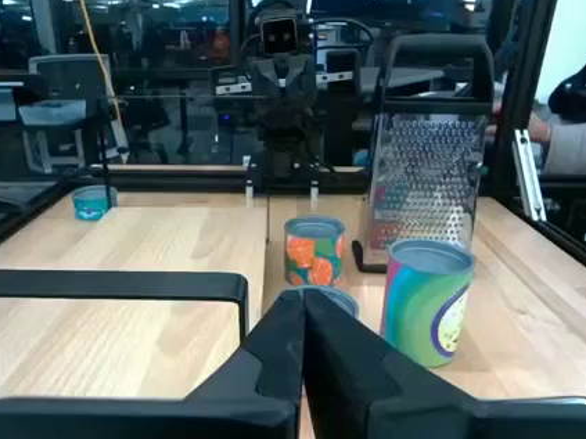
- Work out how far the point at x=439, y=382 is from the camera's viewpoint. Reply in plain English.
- Around 6.5 cm.
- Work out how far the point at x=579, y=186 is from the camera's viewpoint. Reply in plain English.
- Around 77.1 cm.
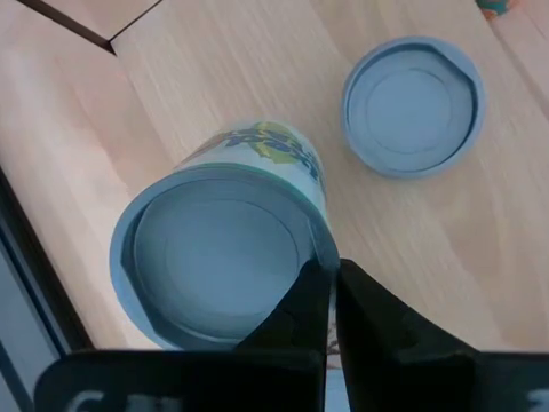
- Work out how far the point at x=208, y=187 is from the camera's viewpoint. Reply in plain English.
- Around 11.4 cm.
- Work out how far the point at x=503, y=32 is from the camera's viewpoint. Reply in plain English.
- Around 22.5 cm.
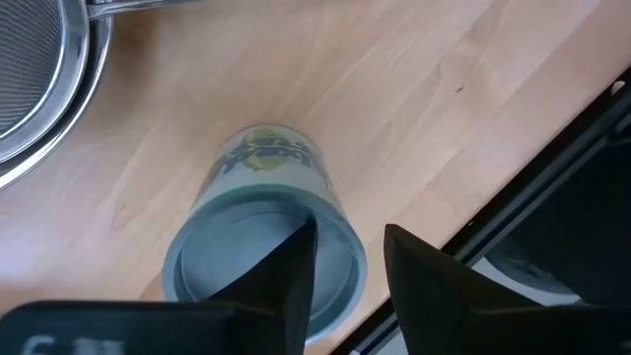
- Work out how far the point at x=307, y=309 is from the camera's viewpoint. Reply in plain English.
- Around 8.6 cm.
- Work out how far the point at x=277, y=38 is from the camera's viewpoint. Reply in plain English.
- Around 14.7 cm.
